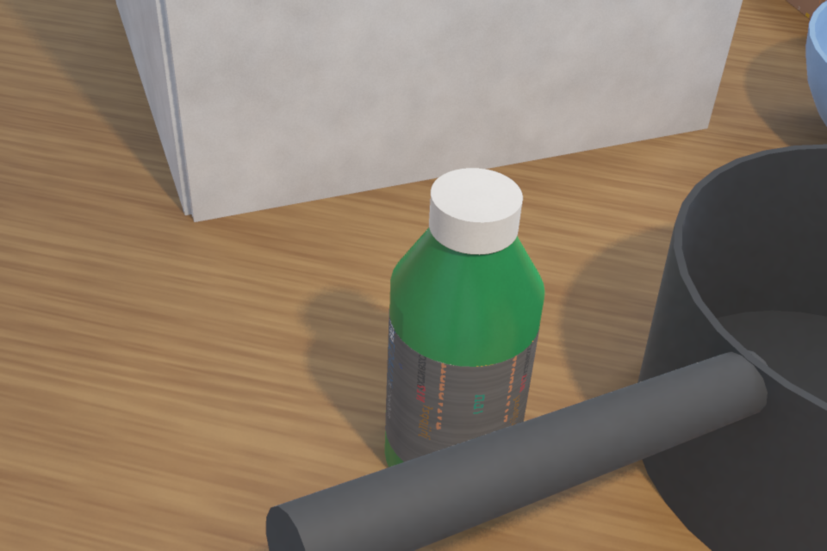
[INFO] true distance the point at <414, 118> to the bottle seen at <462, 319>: 22.0 cm
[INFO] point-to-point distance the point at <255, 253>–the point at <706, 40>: 28.2 cm
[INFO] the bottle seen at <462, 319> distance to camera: 32.8 cm
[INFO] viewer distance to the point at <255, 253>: 49.9 cm
